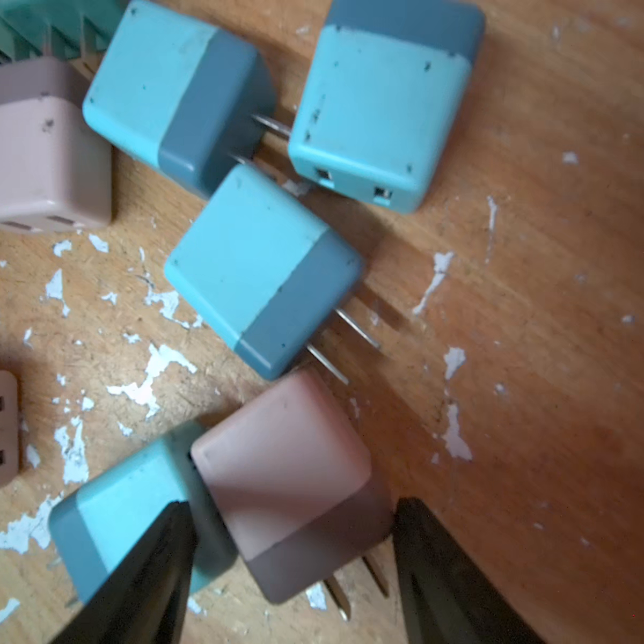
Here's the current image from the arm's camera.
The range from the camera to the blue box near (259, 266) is 97 mm.
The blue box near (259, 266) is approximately 44 mm in width.
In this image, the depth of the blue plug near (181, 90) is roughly 102 mm.
